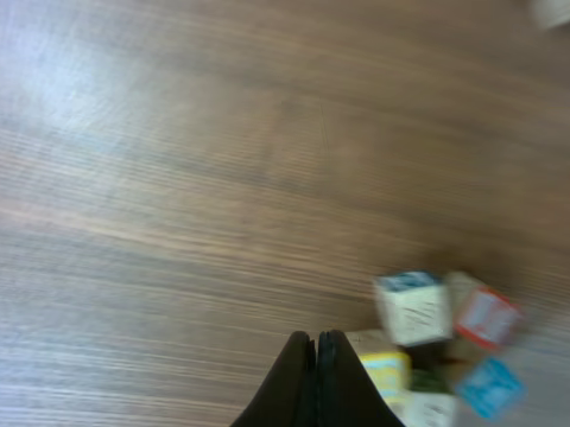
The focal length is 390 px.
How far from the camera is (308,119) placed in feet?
0.71

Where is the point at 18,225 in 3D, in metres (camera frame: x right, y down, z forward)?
(-0.140, 0.007, 0.216)

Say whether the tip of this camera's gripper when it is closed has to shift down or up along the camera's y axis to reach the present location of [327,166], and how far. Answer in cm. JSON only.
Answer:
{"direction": "up", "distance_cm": 6.1}

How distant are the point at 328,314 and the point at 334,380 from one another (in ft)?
0.55

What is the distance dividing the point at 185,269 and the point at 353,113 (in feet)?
0.42

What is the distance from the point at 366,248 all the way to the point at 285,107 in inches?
3.68

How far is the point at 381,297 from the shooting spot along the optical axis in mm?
223

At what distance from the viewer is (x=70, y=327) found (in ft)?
0.73

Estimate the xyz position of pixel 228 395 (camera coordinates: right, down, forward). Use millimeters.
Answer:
(-33, 109, 233)

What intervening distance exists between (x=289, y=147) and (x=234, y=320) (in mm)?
105

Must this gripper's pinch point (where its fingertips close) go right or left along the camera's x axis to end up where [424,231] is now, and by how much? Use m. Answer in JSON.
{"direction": "right", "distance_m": 0.076}

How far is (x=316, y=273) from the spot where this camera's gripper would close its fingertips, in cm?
13.2

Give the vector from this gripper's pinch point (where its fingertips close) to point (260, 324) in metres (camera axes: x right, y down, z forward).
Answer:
(-0.022, 0.031, 0.134)

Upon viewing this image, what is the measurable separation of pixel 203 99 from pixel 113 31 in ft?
0.18

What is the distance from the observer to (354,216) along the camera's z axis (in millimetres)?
223

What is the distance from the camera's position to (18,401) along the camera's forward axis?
0.23 meters

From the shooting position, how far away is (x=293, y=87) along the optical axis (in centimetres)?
21.4

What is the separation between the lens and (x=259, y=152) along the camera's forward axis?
0.712 ft

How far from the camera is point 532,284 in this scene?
233mm

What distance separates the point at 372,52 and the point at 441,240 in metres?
0.12

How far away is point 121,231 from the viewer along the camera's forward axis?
8.62 inches

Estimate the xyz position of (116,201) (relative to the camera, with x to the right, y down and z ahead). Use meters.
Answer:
(-0.090, -0.007, 0.217)
